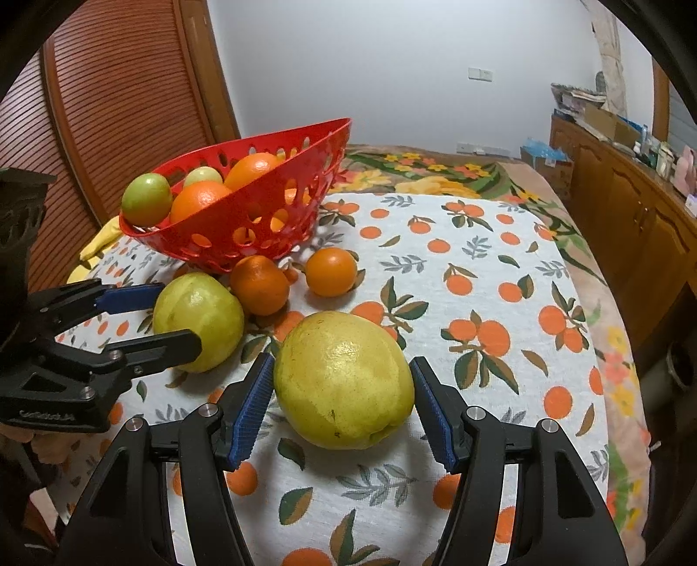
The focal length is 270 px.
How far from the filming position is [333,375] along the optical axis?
0.090 m

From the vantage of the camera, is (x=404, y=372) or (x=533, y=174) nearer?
(x=404, y=372)

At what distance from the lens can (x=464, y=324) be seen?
0.164m

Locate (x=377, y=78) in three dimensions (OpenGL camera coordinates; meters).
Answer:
(0.259, 1.499, -1.464)

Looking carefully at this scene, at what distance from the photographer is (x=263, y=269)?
0.562 feet

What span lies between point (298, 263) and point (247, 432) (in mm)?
175

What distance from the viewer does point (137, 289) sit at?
15.4 centimetres

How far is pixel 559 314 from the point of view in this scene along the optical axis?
14.8 cm

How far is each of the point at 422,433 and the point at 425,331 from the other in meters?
0.068

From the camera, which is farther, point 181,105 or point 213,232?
point 181,105

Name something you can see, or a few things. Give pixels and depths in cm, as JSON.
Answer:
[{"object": "red perforated plastic basket", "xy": [244, 218], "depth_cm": 15.7}, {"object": "orange-print tablecloth", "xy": [501, 279], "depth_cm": 18.5}]

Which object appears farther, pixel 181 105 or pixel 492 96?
pixel 492 96

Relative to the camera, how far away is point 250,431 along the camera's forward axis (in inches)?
3.14

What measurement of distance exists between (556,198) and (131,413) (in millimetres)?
1270

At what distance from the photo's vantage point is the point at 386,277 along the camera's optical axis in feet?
0.677

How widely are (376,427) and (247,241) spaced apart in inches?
6.17

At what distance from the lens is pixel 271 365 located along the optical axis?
0.112m

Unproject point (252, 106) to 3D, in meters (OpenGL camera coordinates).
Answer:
(-0.745, 1.546, -1.796)
